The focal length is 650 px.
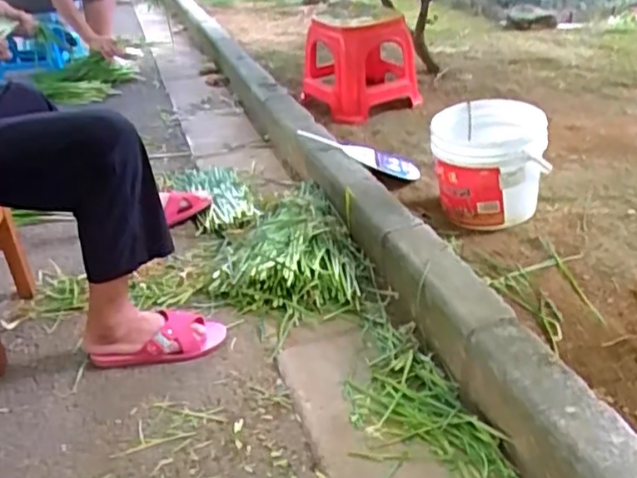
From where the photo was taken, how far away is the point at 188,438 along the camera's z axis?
38.18 inches

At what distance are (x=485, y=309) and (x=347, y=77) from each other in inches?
48.49

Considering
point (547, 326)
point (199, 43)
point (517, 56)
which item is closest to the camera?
point (547, 326)

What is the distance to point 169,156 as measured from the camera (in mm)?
1927

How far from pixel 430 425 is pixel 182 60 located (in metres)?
2.213

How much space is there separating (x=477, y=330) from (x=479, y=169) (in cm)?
41.1

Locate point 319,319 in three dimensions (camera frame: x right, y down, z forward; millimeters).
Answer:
(2, 150, 1222)

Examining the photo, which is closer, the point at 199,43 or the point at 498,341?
the point at 498,341

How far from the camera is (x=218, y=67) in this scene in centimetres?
244.4

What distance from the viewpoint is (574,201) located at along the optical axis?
1431 mm

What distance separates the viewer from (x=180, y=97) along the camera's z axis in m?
2.723

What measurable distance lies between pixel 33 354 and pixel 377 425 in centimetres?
63.1

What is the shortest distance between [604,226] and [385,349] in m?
0.554

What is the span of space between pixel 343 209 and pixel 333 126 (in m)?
0.478

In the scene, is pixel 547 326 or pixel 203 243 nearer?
pixel 547 326

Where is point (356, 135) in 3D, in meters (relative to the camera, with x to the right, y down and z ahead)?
(0.107, -0.289, 1.822)

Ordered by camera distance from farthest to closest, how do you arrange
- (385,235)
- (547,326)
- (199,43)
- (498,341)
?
(199,43) → (385,235) → (547,326) → (498,341)

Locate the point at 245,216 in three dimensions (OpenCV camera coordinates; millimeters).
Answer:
(-170, -51, 1523)

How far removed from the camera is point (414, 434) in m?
0.954

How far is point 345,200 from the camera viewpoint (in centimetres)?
142.0

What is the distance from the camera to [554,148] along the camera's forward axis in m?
1.690

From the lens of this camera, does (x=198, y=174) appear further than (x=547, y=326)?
Yes

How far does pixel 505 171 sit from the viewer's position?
1.257m
